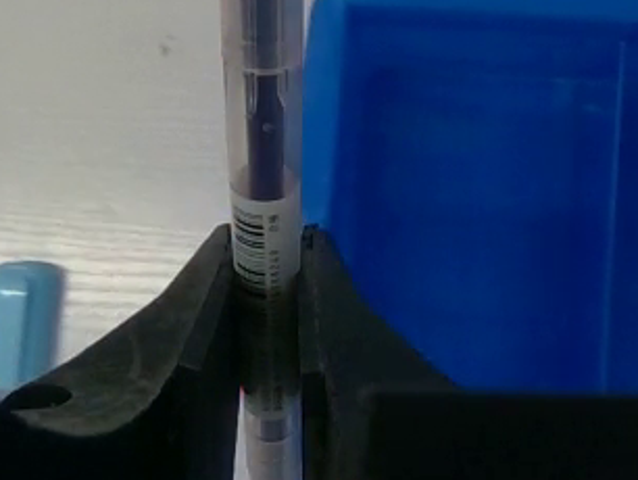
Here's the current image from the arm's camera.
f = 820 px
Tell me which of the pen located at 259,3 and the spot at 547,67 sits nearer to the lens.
The pen located at 259,3, I think.
